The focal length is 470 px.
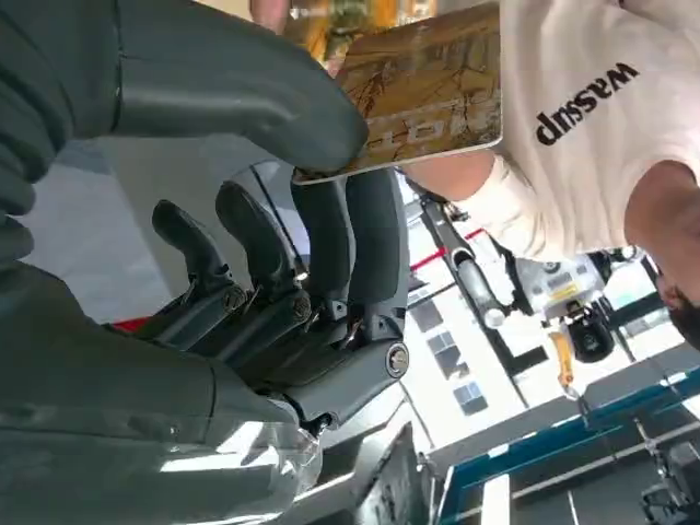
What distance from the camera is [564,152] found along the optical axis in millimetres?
743

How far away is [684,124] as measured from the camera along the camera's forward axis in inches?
27.34

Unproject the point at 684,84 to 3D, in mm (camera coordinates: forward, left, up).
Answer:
(693, -509, 271)

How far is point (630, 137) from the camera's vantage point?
0.71 metres

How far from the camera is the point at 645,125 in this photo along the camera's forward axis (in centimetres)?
70.1

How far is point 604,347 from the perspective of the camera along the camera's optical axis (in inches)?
70.68

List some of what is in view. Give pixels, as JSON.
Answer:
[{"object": "gold patterned card", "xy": [421, 93]}]

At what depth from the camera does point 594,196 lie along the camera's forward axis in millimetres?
739

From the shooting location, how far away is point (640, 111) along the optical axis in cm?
70.4

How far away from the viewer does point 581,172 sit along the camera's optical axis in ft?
2.43
